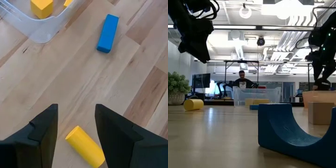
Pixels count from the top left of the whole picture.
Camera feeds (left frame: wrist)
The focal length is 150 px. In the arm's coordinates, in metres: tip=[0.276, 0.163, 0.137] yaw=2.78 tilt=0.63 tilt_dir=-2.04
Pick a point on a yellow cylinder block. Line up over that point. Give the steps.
Yellow cylinder block: pixel (86, 147)
Spot straight below the gripper: (65, 120)
Offset right in the picture ≈ 0.029 m
Offset up in the picture ≈ -0.039 m
Picture right, in the arm's axes = (cos(yaw), sin(yaw)) = (cos(2.78), sin(2.78)) = (-0.935, 0.354)
Picture up, in the arm's axes = (-sin(yaw), cos(yaw)) = (-0.354, -0.935)
Move = offset right * picture right + offset up * picture up = 0.029 * (-0.935, 0.354) + (-0.039) * (-0.354, -0.935) = (-0.013, 0.047) m
New position = tip + move = (0.276, 0.163) + (-0.013, 0.047) = (0.263, 0.210) m
Distance to move = sqrt((-0.013)^2 + 0.047^2) = 0.049 m
Lined up already (within 0.02 m)? 0.049 >= 0.02, so no
